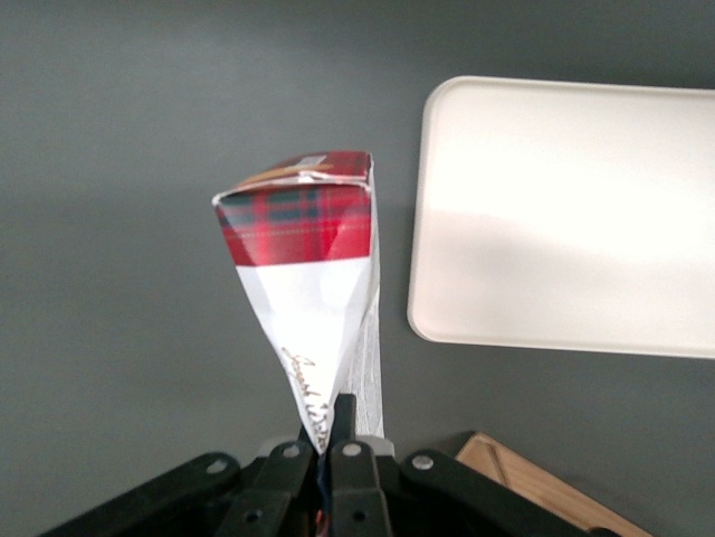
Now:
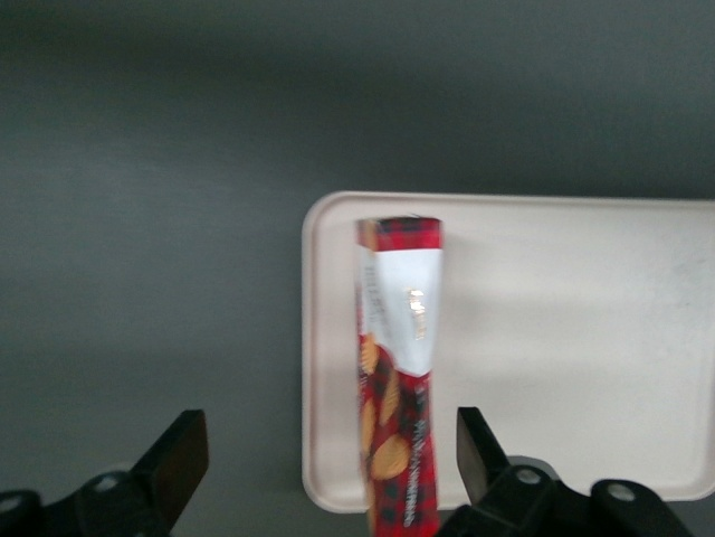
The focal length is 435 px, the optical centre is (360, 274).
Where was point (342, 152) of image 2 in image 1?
[464, 42]
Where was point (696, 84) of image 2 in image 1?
out of view
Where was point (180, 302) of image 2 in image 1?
hidden
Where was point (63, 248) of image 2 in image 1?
[238, 119]
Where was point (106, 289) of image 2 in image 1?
[270, 153]
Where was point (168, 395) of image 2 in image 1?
hidden
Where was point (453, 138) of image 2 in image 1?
[561, 29]
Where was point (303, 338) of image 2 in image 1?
[419, 200]
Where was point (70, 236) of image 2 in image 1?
[244, 109]
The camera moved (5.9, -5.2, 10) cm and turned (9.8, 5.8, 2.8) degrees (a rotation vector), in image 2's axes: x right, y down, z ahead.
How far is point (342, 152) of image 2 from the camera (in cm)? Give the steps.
Same point in image 1: (464, 42)
Lens distortion: small
Corrected for the turn = (464, 42) rotated by (-9.8, -5.8, -2.8) degrees = (404, 130)
Shift in x = 404 - 342 = 62 px
Pixels from centre = 404 - 360 = 44 px
Depth = (focal length * move right - pixels from centre * move ahead) / shift = (435 * 5.9 - 44 * 10) / 62 = (2566.5 - 440) / 62 = 2126.5 / 62 = 34.3 cm
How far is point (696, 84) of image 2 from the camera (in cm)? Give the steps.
Same point in image 1: out of view, so can't triangulate
Estimated depth ≈ 35.7 cm
